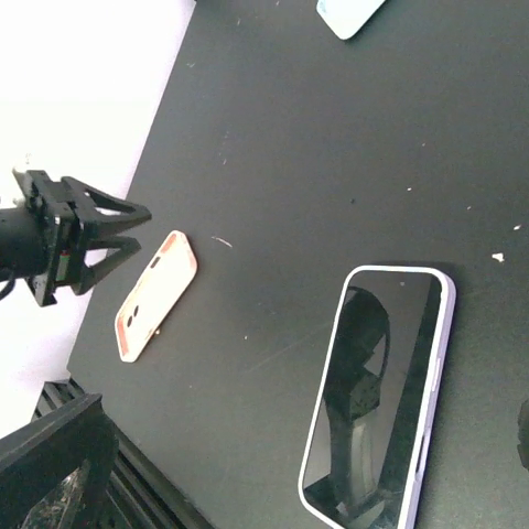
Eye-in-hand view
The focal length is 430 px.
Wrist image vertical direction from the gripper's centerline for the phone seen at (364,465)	down
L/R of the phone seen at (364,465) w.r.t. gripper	right
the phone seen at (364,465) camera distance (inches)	9.4
